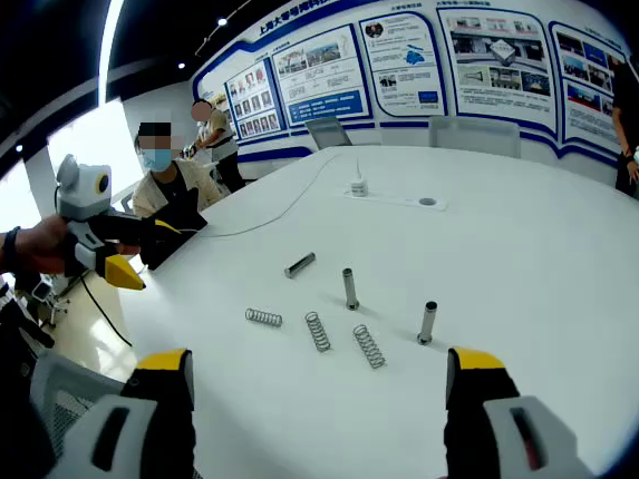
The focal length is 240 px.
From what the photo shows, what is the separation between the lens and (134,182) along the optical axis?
308.5 centimetres

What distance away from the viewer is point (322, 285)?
33.2 cm

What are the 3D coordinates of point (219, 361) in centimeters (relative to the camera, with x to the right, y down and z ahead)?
(-12.5, 15.2, 24.5)

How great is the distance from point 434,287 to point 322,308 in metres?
0.150

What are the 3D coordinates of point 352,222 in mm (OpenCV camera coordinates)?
(67, -35, 469)

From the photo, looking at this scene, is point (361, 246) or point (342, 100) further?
point (342, 100)

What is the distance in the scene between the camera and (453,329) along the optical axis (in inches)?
8.63

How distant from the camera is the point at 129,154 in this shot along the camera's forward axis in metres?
2.914

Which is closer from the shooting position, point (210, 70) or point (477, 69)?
point (477, 69)

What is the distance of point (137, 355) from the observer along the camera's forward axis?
256 mm

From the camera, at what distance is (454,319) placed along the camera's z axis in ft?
0.753

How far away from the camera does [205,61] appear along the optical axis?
9.604 ft

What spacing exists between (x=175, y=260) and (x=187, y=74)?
5118mm

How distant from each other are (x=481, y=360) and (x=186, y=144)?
199.68 inches

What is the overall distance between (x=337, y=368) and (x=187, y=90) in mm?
5408

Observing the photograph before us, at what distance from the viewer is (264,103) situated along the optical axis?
9.095 feet

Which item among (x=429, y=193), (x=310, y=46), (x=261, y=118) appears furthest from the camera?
(x=261, y=118)
